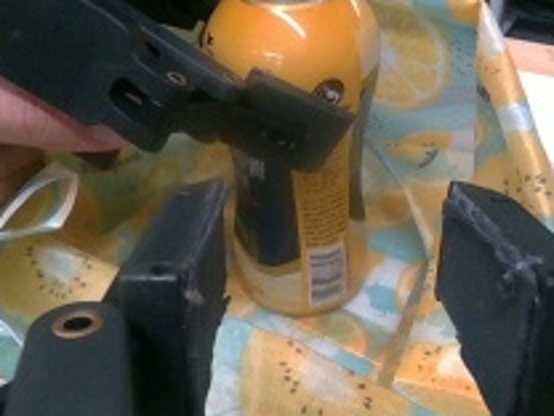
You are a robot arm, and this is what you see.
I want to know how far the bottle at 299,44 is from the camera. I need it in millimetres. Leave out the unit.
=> 175
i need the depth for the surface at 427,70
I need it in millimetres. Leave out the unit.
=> 215
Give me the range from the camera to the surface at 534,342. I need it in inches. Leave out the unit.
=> 3.0
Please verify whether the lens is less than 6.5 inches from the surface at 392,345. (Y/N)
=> N.
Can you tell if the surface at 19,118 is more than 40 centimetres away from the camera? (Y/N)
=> N.
